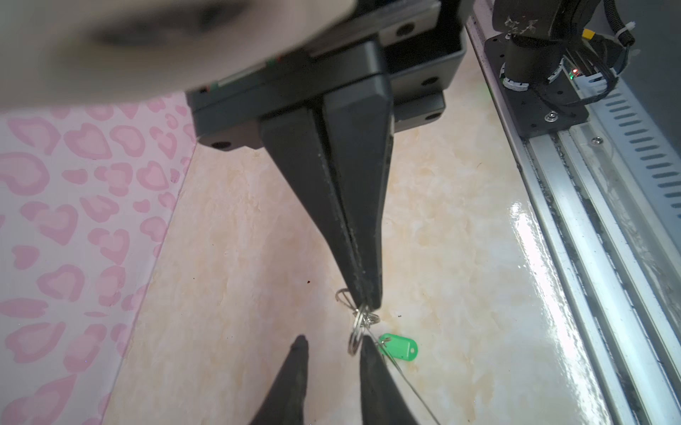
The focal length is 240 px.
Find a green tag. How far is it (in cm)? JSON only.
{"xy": [403, 349], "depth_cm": 27.7}
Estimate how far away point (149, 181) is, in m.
0.592
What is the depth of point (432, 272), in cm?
30.2
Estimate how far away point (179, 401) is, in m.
0.376
